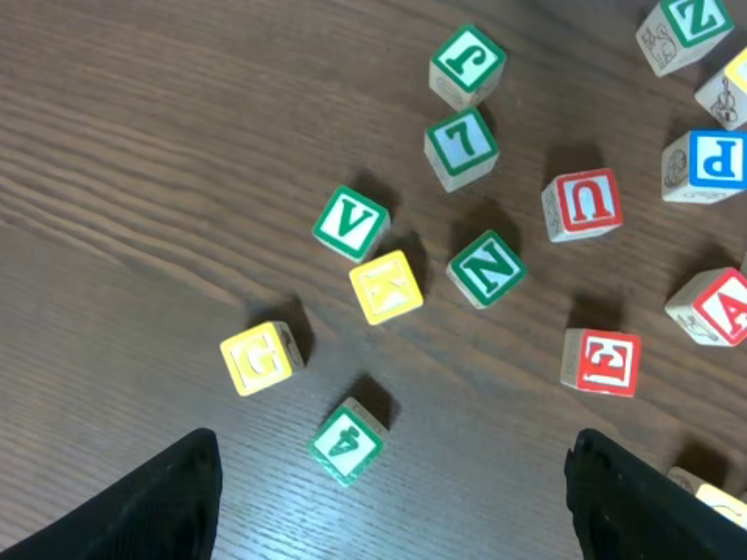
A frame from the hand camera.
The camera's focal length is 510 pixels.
How far is it from the fingertips to the green picture cube at (352, 223)? Measure in cm.
Answer:
18 cm.
How far is it from the fingertips to the cropped cube at (467, 61)? Measure in cm.
Answer:
23 cm.
